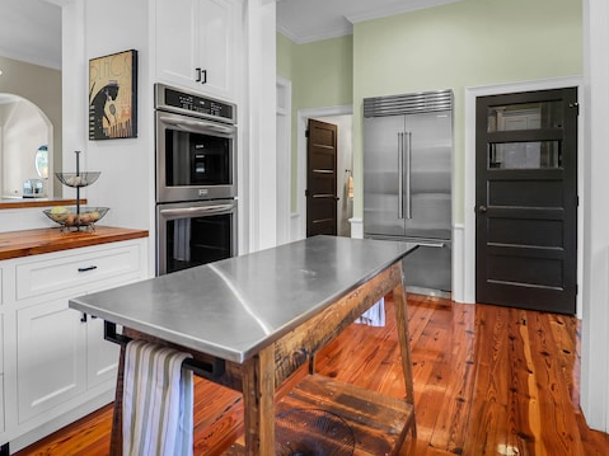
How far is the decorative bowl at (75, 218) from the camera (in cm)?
223.6
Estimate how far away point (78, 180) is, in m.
2.295
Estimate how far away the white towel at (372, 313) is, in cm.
190.1
